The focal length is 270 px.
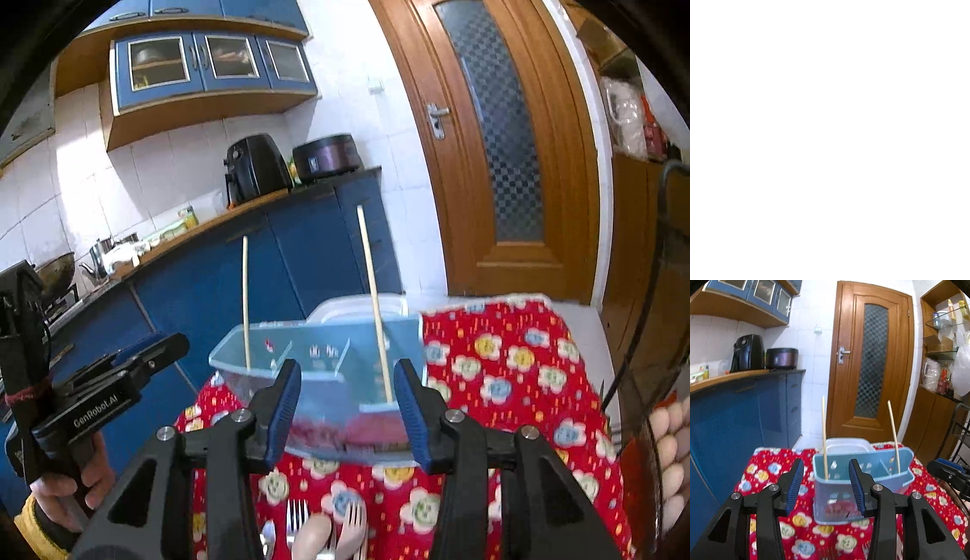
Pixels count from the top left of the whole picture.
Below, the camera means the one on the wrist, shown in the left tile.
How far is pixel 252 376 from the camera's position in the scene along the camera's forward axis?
7.76 inches

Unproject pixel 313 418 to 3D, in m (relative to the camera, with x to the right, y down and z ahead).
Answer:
(-0.026, 0.098, 0.200)

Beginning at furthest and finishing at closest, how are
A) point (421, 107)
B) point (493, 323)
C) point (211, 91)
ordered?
point (421, 107) > point (211, 91) > point (493, 323)

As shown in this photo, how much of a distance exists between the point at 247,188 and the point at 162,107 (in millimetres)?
524

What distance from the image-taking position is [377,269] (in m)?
1.382

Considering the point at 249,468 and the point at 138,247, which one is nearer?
the point at 249,468

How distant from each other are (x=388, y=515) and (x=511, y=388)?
19.6cm

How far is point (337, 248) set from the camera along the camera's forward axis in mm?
1103

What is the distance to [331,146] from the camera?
3.545ft

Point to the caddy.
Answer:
(327, 367)

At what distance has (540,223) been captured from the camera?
983 mm

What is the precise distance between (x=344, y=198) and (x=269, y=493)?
111.2cm

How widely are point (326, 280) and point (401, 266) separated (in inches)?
27.26

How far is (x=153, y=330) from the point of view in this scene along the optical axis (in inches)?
20.71

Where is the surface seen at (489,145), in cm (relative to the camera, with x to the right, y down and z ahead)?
(65.3, -70.3, 92.7)

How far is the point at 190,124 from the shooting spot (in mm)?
907

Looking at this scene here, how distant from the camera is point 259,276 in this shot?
2.582 feet

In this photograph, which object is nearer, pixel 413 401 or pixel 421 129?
pixel 413 401
